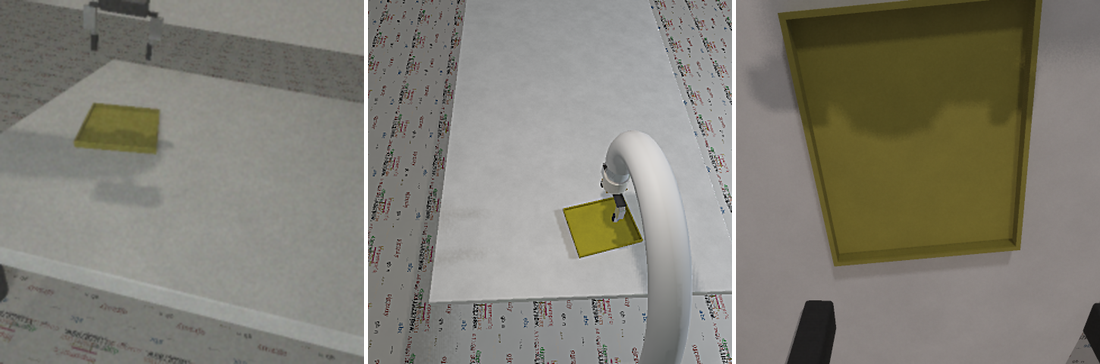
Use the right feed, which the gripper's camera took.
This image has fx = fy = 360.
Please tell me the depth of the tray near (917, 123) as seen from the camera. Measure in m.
0.232 meters
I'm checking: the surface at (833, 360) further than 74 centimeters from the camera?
No
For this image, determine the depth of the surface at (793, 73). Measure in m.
0.203 meters
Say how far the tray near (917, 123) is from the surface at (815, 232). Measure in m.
0.116 meters
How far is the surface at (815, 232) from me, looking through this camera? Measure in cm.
26.9 centimeters
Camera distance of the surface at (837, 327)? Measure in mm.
318 millimeters
